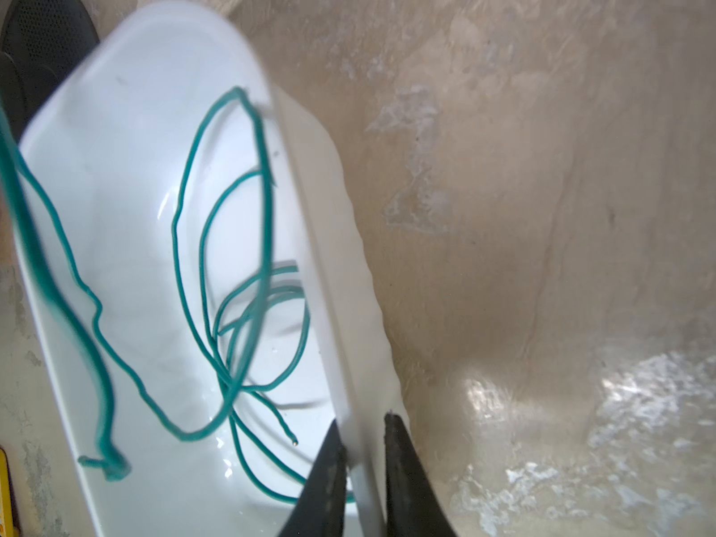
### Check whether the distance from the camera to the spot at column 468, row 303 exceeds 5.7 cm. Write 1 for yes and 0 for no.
1

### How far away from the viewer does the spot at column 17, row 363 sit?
37.3 cm.

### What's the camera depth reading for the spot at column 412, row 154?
12.8 cm.

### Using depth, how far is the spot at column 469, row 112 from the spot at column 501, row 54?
2.0 cm.

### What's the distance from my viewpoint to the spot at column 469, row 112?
11.6 cm.

